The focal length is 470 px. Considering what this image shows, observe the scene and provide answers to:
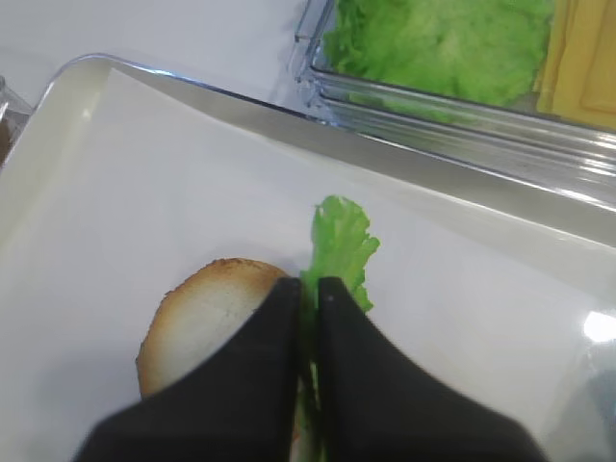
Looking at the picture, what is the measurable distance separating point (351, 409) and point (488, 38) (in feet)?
0.75

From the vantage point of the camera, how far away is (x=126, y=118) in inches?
11.95

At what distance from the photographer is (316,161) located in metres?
0.27

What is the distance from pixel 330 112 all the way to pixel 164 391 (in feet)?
0.63

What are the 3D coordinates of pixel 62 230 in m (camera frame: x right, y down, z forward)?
(-0.152, 0.009, 0.290)

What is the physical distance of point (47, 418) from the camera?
25.8 cm

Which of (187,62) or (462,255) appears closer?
(462,255)

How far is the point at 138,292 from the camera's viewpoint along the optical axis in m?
0.27

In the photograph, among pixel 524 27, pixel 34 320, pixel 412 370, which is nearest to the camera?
pixel 412 370

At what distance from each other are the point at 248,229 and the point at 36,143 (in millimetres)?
145

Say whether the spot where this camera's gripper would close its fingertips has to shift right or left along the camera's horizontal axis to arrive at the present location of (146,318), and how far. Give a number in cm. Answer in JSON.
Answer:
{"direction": "left", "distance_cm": 9.1}

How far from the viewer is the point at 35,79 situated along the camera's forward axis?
0.33 meters

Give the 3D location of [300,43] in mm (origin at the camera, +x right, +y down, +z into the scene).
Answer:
(-5, -82, 225)

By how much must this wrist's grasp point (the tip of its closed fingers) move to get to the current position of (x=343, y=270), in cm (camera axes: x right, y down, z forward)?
(1.1, -0.8, 2.6)

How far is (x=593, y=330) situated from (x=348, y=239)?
5.68 inches

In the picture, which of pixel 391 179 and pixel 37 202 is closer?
pixel 391 179

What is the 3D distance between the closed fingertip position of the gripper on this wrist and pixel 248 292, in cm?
11.8

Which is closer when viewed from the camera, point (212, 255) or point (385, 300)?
point (385, 300)

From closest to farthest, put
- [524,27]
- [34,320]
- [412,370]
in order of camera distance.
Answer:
[412,370] → [524,27] → [34,320]

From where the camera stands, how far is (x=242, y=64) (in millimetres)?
302

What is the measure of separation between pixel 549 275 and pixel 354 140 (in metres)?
0.12

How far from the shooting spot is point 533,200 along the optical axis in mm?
227

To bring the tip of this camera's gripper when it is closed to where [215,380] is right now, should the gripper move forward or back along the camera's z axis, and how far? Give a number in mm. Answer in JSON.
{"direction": "back", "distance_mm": 52}

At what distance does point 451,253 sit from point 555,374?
71 millimetres

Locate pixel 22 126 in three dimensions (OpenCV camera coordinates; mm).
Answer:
(-178, -56, 293)

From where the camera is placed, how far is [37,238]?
29.2cm

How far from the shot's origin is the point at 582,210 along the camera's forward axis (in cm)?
21.8
